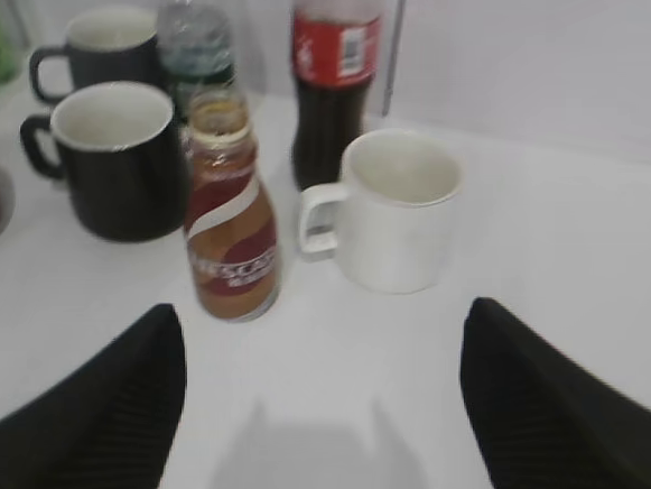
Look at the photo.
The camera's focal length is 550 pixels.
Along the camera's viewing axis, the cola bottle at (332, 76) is 35 cm out.
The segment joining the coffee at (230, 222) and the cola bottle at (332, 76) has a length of 13 cm.
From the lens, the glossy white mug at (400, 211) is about 31 cm away.
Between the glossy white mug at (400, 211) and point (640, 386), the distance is 18 cm.
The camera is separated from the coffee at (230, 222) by 28 cm.
